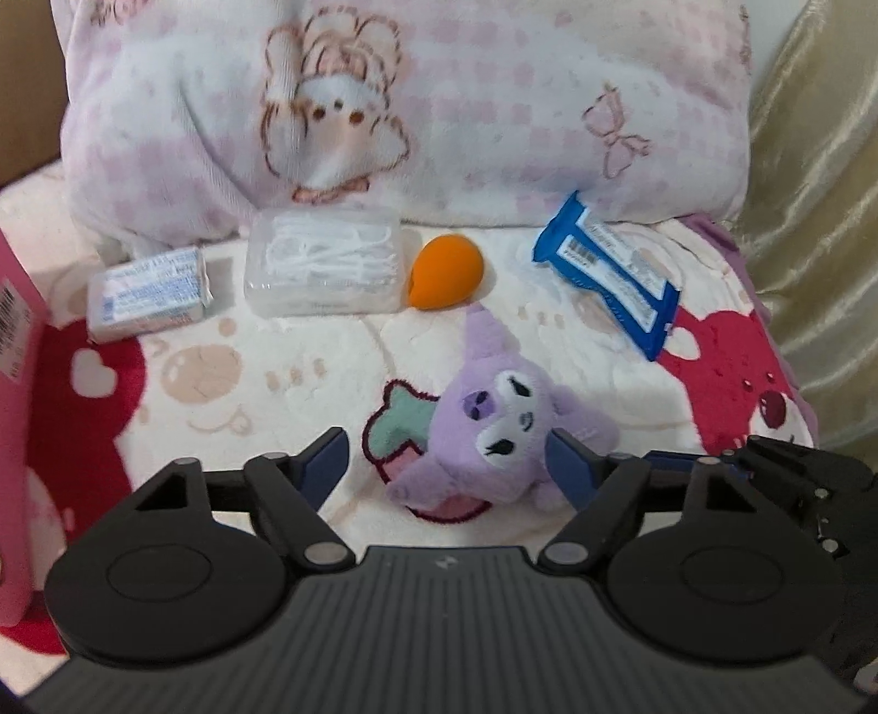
If a pan meant to centre the small white-blue packet at 148,294 went the wrong way, which edge of the view would the small white-blue packet at 148,294 drift toward, right or left?
Answer:
Left
If the camera fired its flash, would the purple plush toy catch less of that light than the blue wipes pack?
Answer:
No
Which direction, right or left in the image, do you nudge the small white-blue packet at 148,294 to move it nearer the orange sponge?
Answer:
Right
In the camera view, does sliding the orange sponge toward the blue wipes pack mean moving it left or right?
Answer:
Right
If a horizontal line sweeps up the photo from its bottom edge, which would it touch first, the small white-blue packet at 148,294 or the purple plush toy?
Answer:
The purple plush toy
When rendering a z-buffer whose values increase with distance from the camera, which has the larger value, the small white-blue packet at 148,294 or the blue wipes pack?
Answer:
The blue wipes pack
